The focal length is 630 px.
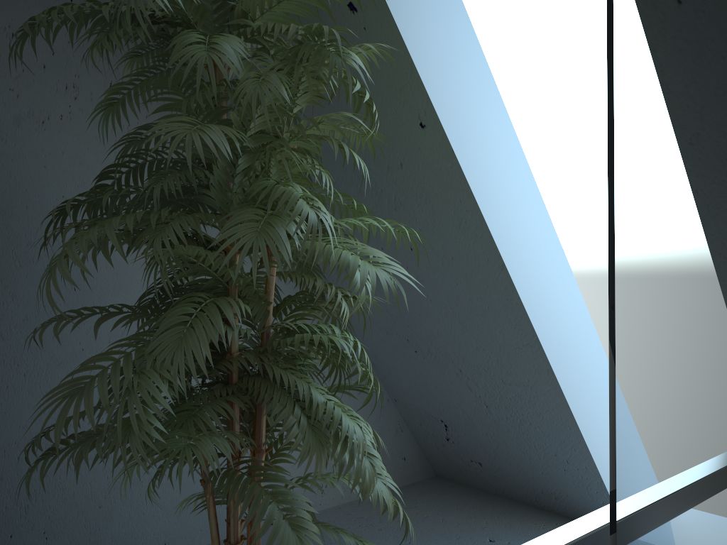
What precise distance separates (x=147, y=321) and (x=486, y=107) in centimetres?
133

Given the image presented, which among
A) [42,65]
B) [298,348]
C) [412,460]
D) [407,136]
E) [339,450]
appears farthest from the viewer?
[412,460]

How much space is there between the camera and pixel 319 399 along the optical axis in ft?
4.61

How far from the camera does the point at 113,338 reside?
2.41m

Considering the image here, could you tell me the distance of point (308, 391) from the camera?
4.63ft

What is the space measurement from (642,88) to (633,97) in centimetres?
2

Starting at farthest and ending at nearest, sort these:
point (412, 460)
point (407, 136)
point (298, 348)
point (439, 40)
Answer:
1. point (412, 460)
2. point (407, 136)
3. point (439, 40)
4. point (298, 348)

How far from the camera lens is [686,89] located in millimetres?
525

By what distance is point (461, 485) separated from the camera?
11.2 ft

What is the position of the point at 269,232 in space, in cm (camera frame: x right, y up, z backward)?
(-18, 8, -119)

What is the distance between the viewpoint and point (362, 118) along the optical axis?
218cm

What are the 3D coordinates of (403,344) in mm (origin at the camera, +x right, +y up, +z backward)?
(186, -335, -2924)

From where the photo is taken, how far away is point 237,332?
57.0 inches

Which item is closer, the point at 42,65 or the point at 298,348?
the point at 298,348

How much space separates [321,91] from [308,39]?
183 mm

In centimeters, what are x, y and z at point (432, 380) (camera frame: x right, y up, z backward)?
(32, -51, -296)

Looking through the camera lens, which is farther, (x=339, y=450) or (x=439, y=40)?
(x=439, y=40)

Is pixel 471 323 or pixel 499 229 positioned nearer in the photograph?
pixel 499 229

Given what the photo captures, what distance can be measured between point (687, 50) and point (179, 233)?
3.22ft

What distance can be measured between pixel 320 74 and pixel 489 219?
1.00 meters

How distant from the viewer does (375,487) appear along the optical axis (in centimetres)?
145

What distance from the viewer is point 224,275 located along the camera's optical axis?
4.76ft

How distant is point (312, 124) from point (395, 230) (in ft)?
1.61
